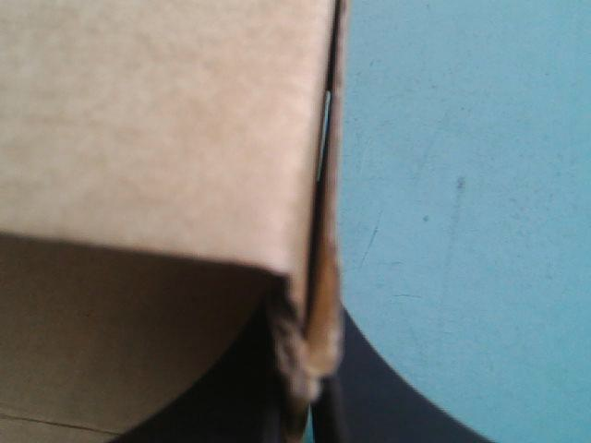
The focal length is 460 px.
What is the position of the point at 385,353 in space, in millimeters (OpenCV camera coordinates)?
(58, 98, 292)

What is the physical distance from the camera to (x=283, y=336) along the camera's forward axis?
9.2 cm

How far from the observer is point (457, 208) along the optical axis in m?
0.32

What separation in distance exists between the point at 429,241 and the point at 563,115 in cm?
14.8

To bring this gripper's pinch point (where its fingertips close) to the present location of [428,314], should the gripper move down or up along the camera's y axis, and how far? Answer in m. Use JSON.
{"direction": "down", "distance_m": 0.043}

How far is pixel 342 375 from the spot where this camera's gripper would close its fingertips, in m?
0.04

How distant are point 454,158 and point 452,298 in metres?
0.10

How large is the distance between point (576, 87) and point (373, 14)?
6.56 inches

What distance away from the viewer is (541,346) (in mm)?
304

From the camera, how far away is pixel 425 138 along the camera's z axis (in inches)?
13.05

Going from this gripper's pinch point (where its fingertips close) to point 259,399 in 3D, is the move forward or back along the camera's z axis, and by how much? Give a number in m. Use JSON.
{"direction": "back", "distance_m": 0.052}

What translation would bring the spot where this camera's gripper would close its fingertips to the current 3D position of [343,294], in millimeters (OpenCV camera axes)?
(31, 30, 176)

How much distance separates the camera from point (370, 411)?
0.221 ft

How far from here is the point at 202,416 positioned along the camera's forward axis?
65mm

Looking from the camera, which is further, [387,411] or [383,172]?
[383,172]

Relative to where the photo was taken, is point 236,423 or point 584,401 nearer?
point 236,423

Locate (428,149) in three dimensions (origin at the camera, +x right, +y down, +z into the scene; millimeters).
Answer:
(97, -37, 330)

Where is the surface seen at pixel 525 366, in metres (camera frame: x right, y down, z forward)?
(0.151, 0.109, 0.300)

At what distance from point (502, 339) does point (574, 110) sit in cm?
18.3

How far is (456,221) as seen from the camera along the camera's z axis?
319 millimetres

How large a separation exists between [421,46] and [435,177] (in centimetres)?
10.4

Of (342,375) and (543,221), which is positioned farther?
(543,221)

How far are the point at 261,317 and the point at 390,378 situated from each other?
3.2 cm

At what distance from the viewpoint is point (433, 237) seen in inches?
12.37

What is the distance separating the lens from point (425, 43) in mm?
350
